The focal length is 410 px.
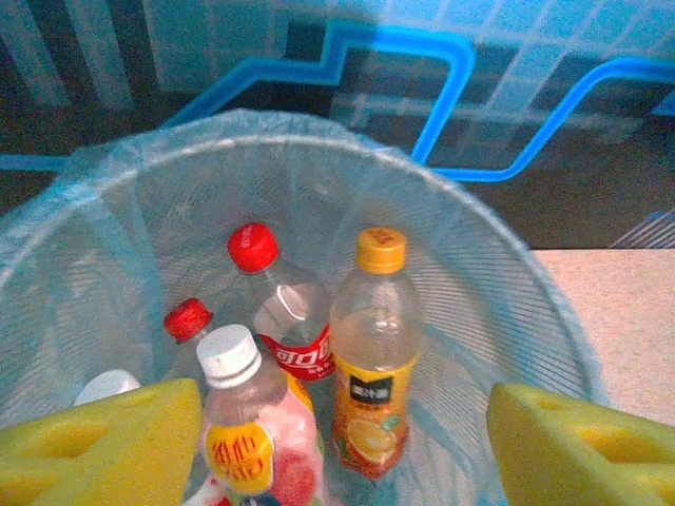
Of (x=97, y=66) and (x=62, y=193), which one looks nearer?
(x=62, y=193)

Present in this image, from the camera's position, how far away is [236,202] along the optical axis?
24.3 centimetres

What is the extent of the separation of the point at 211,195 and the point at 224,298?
0.366 feet

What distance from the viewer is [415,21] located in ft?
0.914

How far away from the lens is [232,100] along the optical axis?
314 millimetres

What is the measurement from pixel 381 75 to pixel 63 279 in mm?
251

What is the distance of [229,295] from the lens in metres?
0.317

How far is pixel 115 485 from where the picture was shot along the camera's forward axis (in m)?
0.061

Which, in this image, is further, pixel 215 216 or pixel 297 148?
pixel 215 216

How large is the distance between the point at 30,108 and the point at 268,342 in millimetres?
244

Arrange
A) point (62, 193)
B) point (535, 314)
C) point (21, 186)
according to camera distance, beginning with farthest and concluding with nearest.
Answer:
point (21, 186), point (535, 314), point (62, 193)

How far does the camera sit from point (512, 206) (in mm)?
490

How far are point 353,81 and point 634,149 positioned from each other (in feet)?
1.058

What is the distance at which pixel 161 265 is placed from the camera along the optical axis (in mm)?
242

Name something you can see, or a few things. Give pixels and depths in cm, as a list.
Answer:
- white-capped pink-label bottle (248, 422): 21.2 cm
- bin (475, 264): 23.0 cm
- orange-capped bottle (377, 348): 26.4 cm
- red-capped bottle (276, 306): 29.1 cm

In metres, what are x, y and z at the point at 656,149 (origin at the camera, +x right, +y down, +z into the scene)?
(0.340, -0.110, 0.433)

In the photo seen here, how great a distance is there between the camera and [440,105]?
1.135ft

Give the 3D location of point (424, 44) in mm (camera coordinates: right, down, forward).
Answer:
(63, -150, 295)
